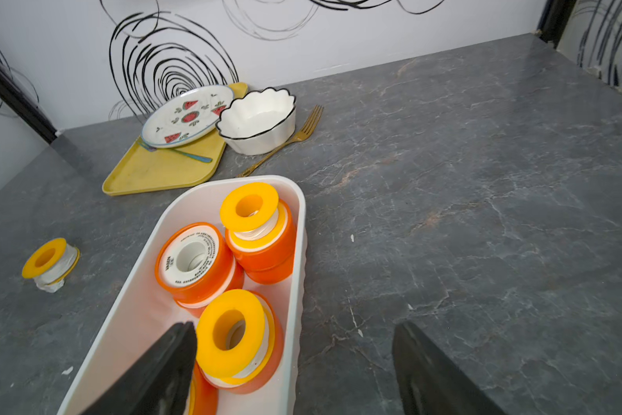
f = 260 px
1. How big is the sideways gap from the hand to the gold fork, and which way in inches? No need to be exact. Just the number. Count right as positive.
1
2. How big is the sideways gap from the hand to the white storage box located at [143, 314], and which way in inches? No need to be exact. Just the number. Use signs: + is right.
-6
3. how far the orange-flanged spool located at [255, 241] from gripper fingers
Measure in inches. No need to be exact. Just the number.
6
